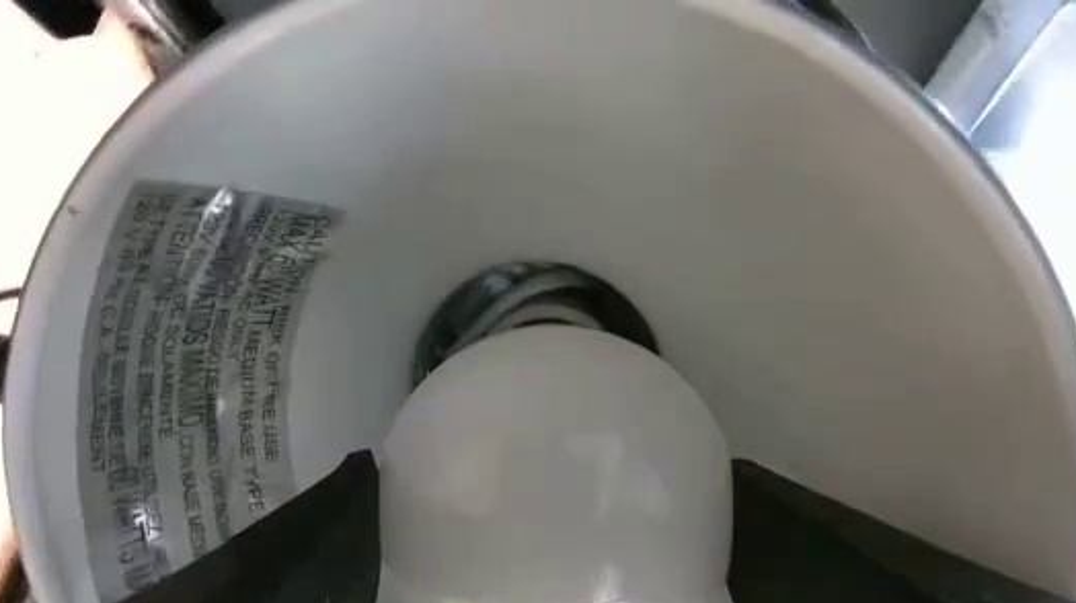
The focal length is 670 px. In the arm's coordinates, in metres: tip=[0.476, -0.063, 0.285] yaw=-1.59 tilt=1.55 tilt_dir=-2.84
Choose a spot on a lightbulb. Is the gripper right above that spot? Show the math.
Lightbulb: pixel (555, 489)
Going straight down, the gripper lands: left of the image
Error right in the image ~ 0.004 m
Error up in the image ~ 0.019 m
Image right, in the arm's axes = (cos(yaw), sin(yaw)) = (cos(-1.59), sin(-1.59)) = (-0.019, -1.000)
Image up, in the arm's axes = (-sin(yaw), cos(yaw)) = (1.000, -0.019)
Move = error right * image right + error up * image up = 0.004 * (-0.019, -1.000) + 0.019 * (1.000, -0.019) = (0.019, -0.004) m
Target = tip + move = (0.476, -0.063) + (0.019, -0.004) = (0.495, -0.067) m
Distance to move = sqrt(0.019**2 + (-0.004)**2) = 0.019 m
Lined up (within 0.02 m)? 0.019 < 0.02, so yes
